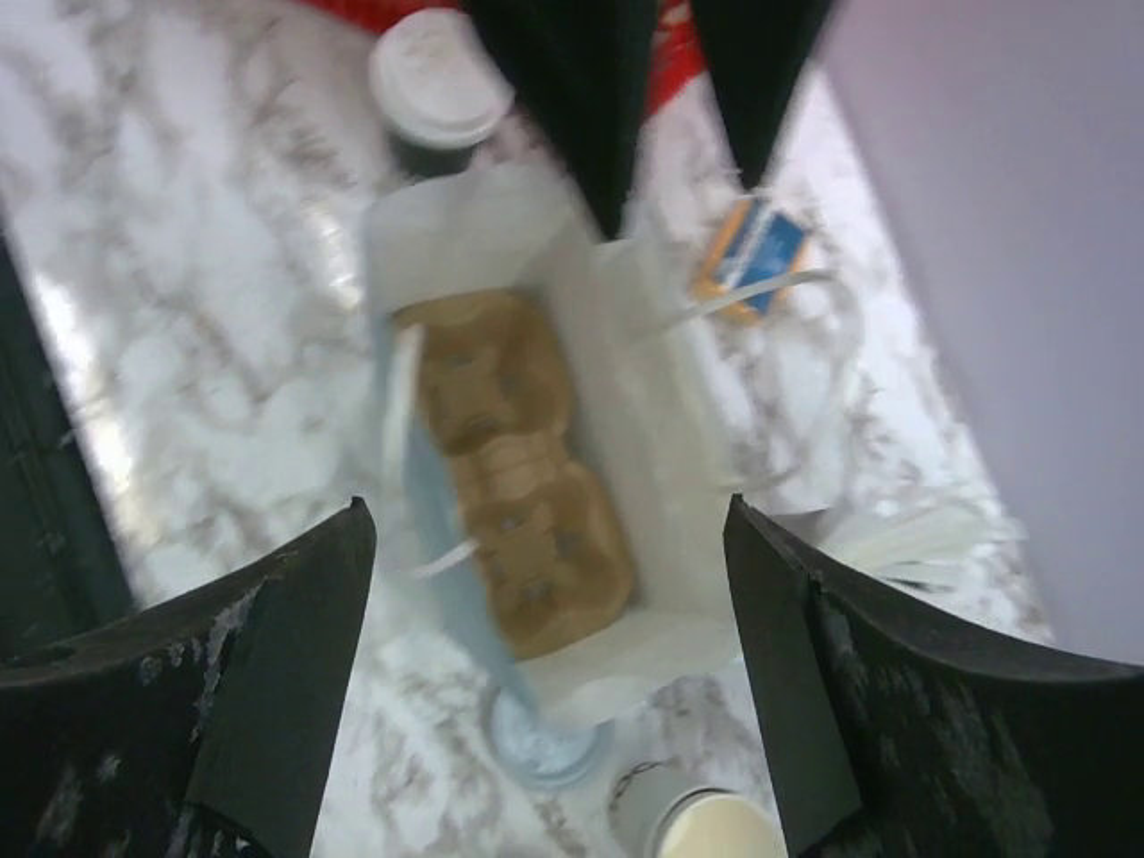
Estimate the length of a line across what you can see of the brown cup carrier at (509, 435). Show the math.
Physical size ≈ 21.4 cm
Endpoints: (462, 296), (578, 638)
Size in pixels = √((578 - 462)² + (638 - 296)²) = 361 px
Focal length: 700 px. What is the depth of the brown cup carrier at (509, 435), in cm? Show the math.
Depth = focal length · physical size / size in pixels = 700 · 21.4 / 361 = 41.5 cm
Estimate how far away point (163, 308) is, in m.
0.493
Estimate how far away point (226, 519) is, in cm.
48.4
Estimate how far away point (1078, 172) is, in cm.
52.4
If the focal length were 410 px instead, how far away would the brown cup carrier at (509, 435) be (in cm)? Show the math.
Depth = focal length · physical size / size in pixels = 410 · 21.4 / 361 = 24.3 cm
